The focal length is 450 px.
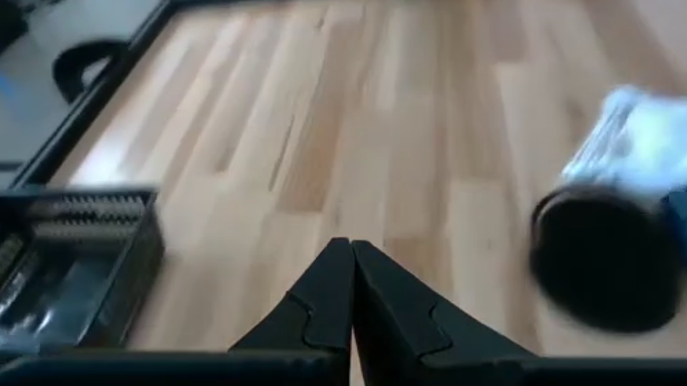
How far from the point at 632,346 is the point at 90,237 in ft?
1.16

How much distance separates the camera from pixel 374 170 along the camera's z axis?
349 millimetres

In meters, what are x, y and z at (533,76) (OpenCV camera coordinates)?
(0.162, -0.100, 0.395)

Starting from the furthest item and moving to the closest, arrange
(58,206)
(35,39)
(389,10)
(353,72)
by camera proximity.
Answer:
1. (35,39)
2. (389,10)
3. (353,72)
4. (58,206)

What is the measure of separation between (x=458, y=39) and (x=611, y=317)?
0.994ft

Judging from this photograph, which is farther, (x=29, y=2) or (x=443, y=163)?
(x=29, y=2)

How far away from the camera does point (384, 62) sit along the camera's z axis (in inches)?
17.59

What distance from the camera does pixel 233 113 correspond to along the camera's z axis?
43.0 cm

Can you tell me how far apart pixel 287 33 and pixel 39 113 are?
2.31 m

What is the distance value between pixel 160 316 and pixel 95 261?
8.4 centimetres

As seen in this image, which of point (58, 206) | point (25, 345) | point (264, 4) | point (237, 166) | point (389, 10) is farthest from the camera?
point (264, 4)

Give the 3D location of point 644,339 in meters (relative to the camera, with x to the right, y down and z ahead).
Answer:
(0.152, 0.074, 0.238)

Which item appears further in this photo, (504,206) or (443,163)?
(443,163)

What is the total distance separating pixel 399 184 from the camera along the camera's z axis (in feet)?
1.10

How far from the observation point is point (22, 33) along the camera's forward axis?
3.06 meters

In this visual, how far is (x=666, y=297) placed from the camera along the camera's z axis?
0.812 feet

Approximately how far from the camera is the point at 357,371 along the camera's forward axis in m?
0.25

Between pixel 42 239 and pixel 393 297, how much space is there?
1.182 ft

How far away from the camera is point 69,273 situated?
322 millimetres

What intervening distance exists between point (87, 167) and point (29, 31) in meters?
3.52

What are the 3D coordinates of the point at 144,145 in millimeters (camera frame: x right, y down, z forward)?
(-193, -46, 418)

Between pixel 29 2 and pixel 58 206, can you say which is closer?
pixel 58 206

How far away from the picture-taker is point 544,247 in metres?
0.28
